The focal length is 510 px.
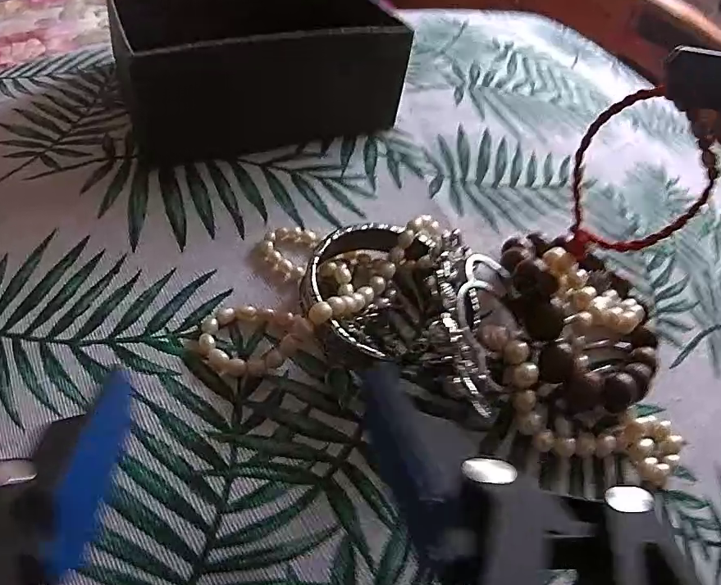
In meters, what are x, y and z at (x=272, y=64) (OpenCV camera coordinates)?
(-0.033, -0.092, 0.187)

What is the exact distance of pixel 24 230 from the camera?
0.168m

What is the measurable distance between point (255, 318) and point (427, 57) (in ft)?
0.795

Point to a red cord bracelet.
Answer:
(641,174)

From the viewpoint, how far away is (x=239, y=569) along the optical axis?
115mm

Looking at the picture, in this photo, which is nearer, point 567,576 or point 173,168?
point 567,576

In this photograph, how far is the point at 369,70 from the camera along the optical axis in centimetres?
21.3

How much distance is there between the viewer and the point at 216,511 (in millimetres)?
124

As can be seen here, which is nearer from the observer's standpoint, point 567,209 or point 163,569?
point 163,569

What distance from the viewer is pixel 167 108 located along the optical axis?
180 millimetres

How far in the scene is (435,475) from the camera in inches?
3.19

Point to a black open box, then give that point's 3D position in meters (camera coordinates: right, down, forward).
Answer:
(257, 58), at (-0.038, -0.092, 0.181)

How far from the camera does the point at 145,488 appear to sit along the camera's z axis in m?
0.122

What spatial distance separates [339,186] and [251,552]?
151 millimetres

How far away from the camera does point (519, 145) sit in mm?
264

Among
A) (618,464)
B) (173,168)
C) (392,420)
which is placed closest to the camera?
(392,420)

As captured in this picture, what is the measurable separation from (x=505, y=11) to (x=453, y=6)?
23.1cm

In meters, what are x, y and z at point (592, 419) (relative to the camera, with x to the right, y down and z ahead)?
(0.082, 0.044, 0.159)

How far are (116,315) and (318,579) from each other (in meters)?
0.106
